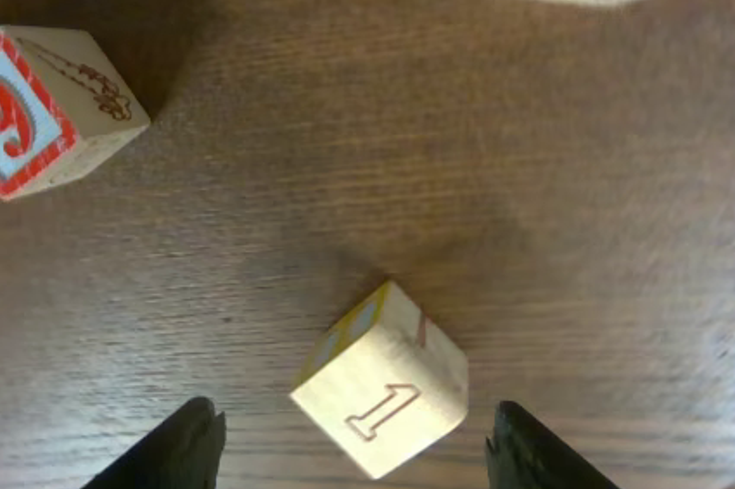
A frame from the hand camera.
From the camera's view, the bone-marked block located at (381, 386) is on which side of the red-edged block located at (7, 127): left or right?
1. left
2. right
2.
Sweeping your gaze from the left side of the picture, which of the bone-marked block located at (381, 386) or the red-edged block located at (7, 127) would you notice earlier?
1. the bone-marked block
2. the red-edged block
2.
